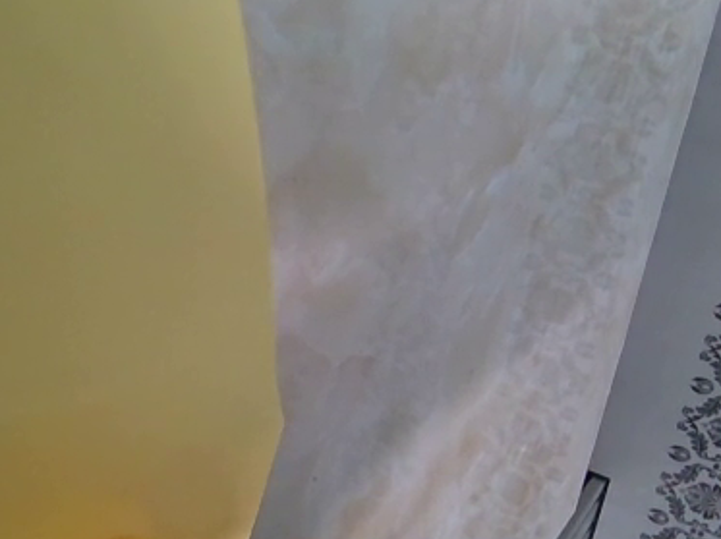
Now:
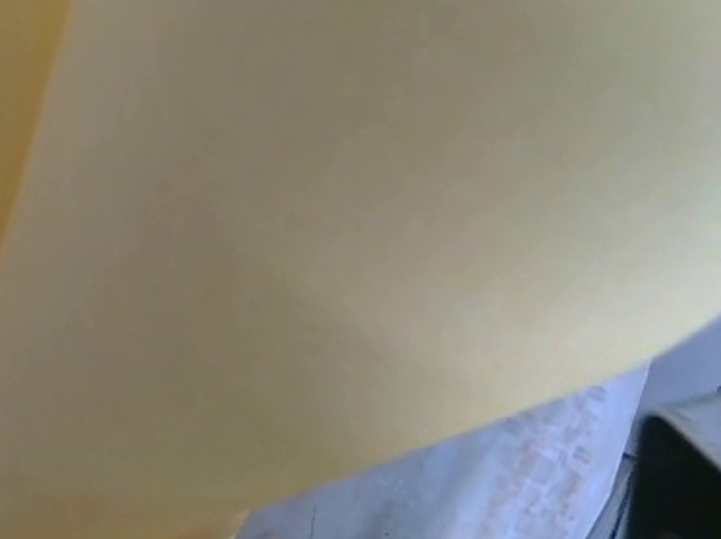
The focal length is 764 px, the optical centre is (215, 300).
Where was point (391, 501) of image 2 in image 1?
[318, 445]
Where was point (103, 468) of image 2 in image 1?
[31, 322]
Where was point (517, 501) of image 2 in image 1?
[461, 483]
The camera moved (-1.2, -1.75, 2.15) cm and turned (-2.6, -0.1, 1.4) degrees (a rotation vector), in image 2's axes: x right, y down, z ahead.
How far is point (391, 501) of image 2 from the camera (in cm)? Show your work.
Match in image 1: (318, 445)
Lens distortion: small
Without the rotation = (318, 445) rotated by (2.6, 0.1, -1.4) degrees = (322, 407)
Shift in y = 407 - 501 = -94 px
Pixels from centre = 407 - 300 = 107 px
Depth = (focal length × move down - pixels from centre × move ahead) / shift = (764 × (-1.75) - 107 × 2.15) / (-94) = (-1337 - 230.05) / (-94) = -1567.05 / (-94) = 16.7 cm
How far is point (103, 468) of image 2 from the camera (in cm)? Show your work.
Match in image 1: (31, 322)
Lens distortion: small
Without the rotation = (31, 322) rotated by (2.6, 0.1, -1.4) degrees = (33, 292)
Shift in y = 292 - 468 = -176 px
Pixels from centre = 292 - 300 = -8 px
Depth = (focal length × move down - pixels from centre × move ahead) / shift = (764 × (-1.75) - (-8) × 2.15) / (-176) = (-1337 - (-17.2)) / (-176) = -1319.8 / (-176) = 7.5 cm
